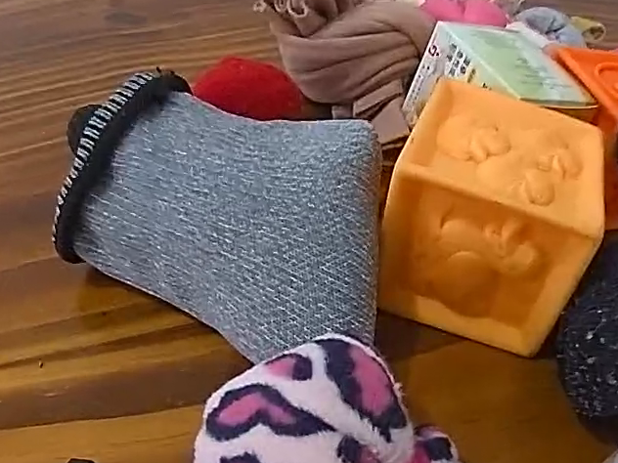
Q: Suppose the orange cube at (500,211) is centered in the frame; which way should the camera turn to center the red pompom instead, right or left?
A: left
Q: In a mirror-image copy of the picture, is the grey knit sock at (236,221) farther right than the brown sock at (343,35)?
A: yes
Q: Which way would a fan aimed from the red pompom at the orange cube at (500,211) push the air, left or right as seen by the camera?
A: right
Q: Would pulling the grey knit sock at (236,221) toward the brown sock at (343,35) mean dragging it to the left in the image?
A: no
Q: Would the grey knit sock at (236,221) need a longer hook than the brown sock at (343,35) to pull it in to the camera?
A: no
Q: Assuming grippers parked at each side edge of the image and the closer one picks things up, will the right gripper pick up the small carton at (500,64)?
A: yes
